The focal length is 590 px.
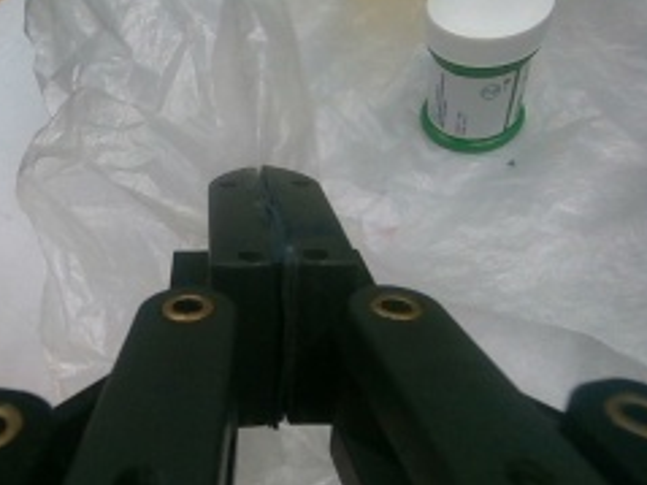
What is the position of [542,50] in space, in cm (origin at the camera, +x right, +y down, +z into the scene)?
(9.1, -8.2, 27.1)

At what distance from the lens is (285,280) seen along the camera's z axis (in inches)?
3.53

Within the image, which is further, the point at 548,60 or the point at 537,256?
the point at 548,60

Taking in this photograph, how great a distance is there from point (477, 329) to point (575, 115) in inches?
4.05

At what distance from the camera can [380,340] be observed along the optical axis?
74 millimetres

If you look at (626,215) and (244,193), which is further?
(626,215)

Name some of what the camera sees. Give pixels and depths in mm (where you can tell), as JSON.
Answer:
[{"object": "bottle", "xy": [483, 55], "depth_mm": 204}, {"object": "bag", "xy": [169, 69]}]

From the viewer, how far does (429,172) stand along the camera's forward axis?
9.46 inches

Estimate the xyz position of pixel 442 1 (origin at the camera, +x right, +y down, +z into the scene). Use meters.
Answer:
(0.039, -0.082, 0.211)

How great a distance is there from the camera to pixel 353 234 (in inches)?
8.90

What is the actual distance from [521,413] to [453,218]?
6.65 inches

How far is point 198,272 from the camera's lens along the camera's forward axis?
9.7 cm

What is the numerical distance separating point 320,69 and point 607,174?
0.414 ft

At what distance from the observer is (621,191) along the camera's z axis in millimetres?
228

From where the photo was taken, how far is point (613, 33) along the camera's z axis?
273 mm

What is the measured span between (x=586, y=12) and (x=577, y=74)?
4.0cm

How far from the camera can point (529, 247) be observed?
218 mm

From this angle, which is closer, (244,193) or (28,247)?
(244,193)
